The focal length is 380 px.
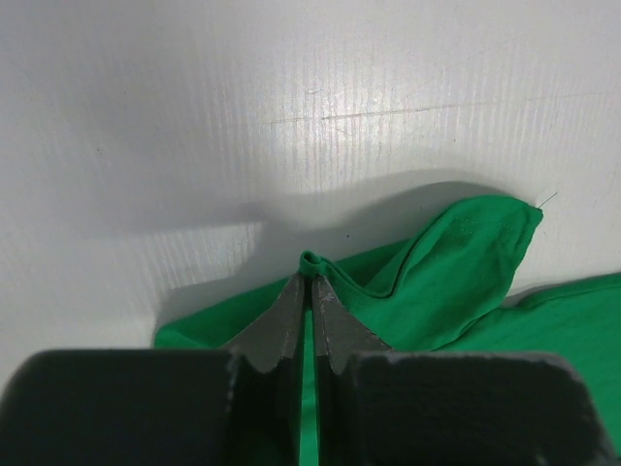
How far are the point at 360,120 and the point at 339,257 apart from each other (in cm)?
6.5

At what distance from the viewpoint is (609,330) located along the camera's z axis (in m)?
0.258

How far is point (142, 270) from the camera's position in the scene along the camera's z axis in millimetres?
171

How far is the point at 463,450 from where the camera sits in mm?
30

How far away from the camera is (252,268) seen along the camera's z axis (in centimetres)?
18.2

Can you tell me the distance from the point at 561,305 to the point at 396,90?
6.79 inches

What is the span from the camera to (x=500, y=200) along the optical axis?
19.0 centimetres

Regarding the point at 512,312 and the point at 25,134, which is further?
the point at 512,312

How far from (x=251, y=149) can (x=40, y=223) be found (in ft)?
0.294

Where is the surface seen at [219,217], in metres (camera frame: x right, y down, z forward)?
(-0.038, -0.009, 0.167)

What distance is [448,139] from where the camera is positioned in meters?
0.172

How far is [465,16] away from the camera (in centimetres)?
14.9

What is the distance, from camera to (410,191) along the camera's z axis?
0.178 meters

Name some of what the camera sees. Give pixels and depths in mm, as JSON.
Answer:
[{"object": "green cloth", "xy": [456, 257], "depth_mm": 195}]

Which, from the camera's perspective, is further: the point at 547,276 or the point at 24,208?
the point at 547,276

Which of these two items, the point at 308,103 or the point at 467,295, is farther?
the point at 467,295

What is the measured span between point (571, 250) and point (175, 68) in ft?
0.738

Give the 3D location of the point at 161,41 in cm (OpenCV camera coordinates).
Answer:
(-5.1, -7.0, 13.5)
